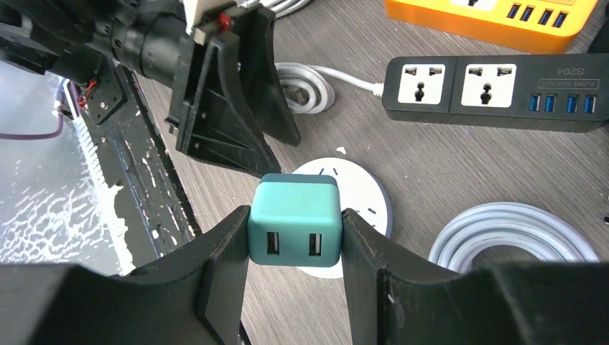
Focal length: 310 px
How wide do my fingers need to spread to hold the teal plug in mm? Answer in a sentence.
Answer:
It's about 37 millimetres across.
